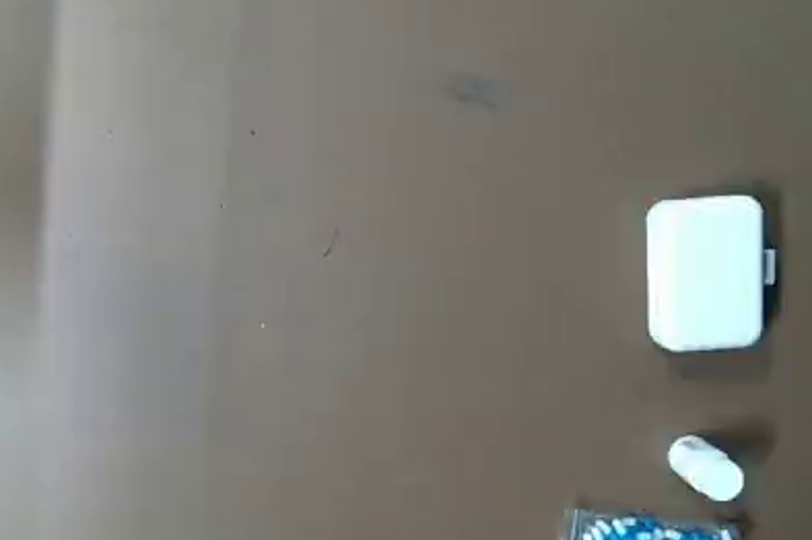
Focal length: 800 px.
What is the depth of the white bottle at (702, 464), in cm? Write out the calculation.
Physical span ≈ 5.7 cm
Endpoints: (677, 439), (734, 496)
Apparent span = sqrt((734 - 677)^2 + (496 - 439)^2) = 81 px
Depth = focal length * physical span / apparent span = 800 * 5.7 / 81 = 56.3 cm
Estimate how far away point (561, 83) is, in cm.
56.9
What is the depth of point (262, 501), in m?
0.61
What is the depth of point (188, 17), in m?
0.56
